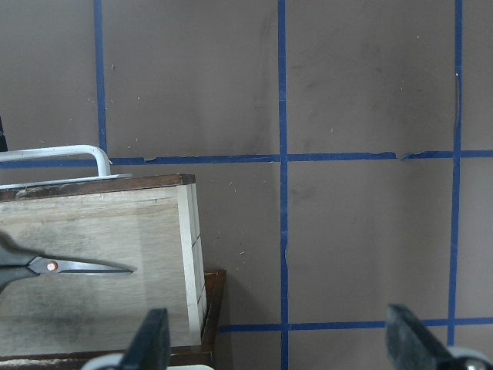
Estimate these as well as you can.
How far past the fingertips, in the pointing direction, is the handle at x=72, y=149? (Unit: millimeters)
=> 176
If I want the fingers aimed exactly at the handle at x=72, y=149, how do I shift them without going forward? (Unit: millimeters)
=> left by 175; up by 73
